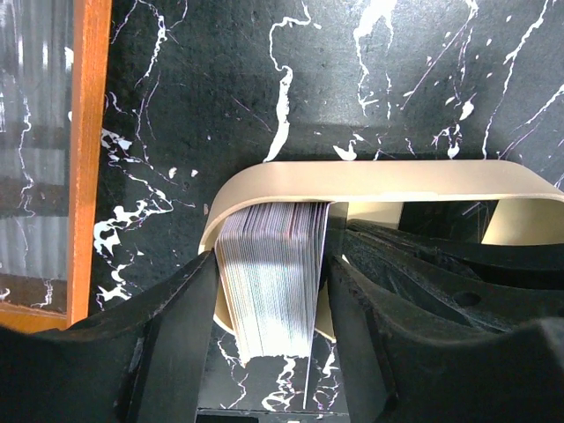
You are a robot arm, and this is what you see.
Q1. To center the gripper on the tan oval dish at <527, 218>, go left or right?
A. right
B. left
A1. A

Q2. Approach-axis distance from fingertips to the tan oval dish at <527, 218>, please.
A. 4 centimetres
B. 8 centimetres
A2. A

